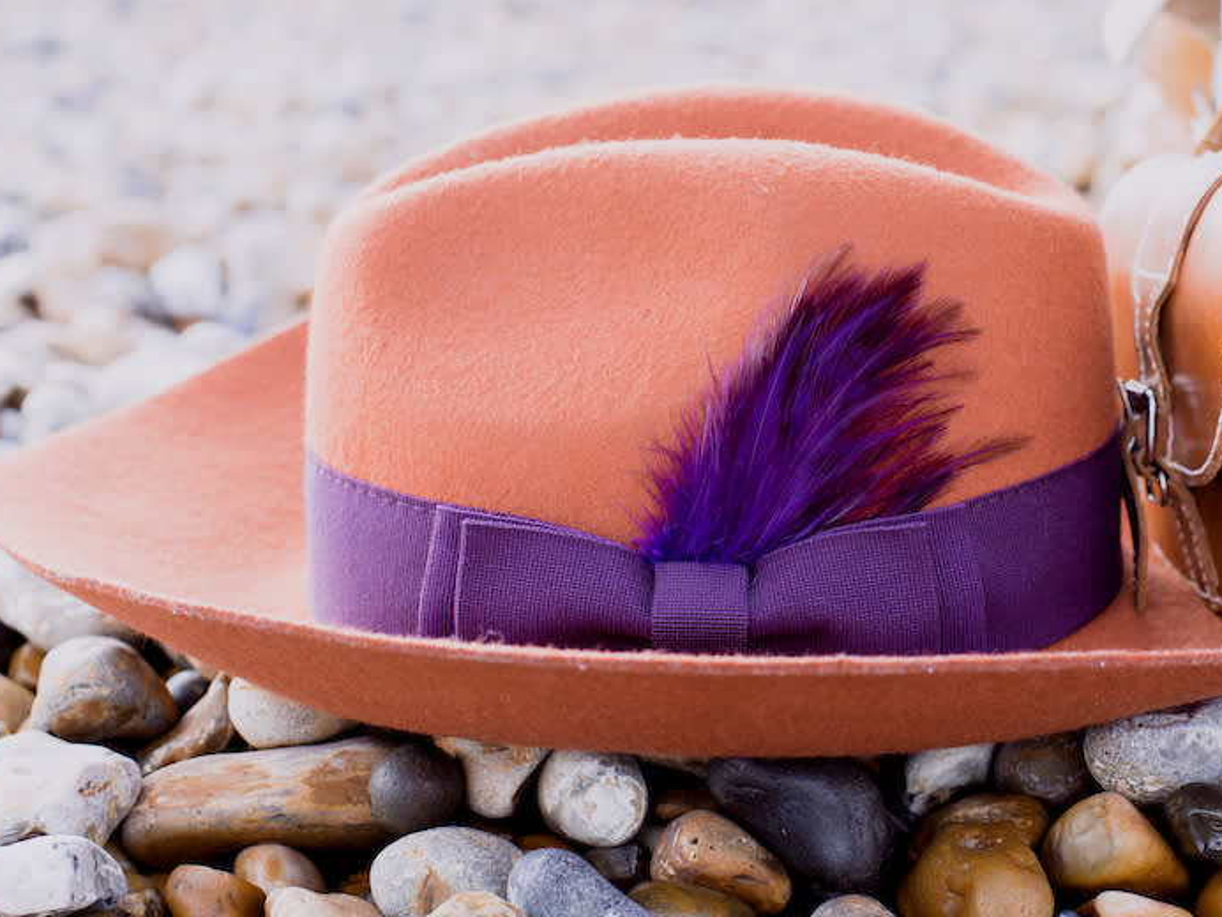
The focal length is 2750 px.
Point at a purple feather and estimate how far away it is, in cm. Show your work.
Location: (814, 424)
Endpoints: (645, 555), (957, 304)
Size in the image = sqrt((957 - 645)**2 + (555 - 304)**2) = 400 px
Real size ~ 9.0 cm
Distance from the camera = focal length * real size / size in the image = 2750 * 9.0 / 400 = 61.9 cm
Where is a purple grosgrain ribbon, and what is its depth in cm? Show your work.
Location: (730, 608)
Endpoints: (309, 576), (1116, 569)
Size in the image = sqrt((1116 - 309)**2 + (576 - 569)**2) = 807 px
Real size ~ 18.1 cm
Distance from the camera = focal length * real size / size in the image = 2750 * 18.1 / 807 = 61.7 cm
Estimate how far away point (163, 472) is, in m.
0.748
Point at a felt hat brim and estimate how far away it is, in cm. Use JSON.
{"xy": [241, 610], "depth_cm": 63.2}
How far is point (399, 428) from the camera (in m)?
0.629
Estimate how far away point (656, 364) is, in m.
0.618
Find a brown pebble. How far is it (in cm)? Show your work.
Location: (1113, 850)
Endpoints: (1048, 831), (1187, 877)
Size in the image = sqrt((1187 - 1048)**2 + (877 - 831)**2) = 146 px
Real size ~ 3.4 cm
Distance from the camera = focal length * real size / size in the image = 2750 * 3.4 / 146 = 64.0 cm
